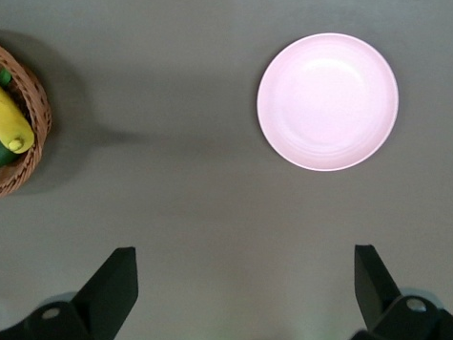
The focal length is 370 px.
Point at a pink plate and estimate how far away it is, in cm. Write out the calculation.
Location: (328, 90)
Edge pixels: (257, 102), (398, 102)
Span in the image = 398 − 257 = 141 px
True span ≈ 19.8 cm
Depth = focal length × true span ÷ span in the image = 370 × 19.8 ÷ 141 = 52.0 cm
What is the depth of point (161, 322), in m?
0.629
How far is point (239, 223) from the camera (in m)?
0.586
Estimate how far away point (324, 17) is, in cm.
51.2
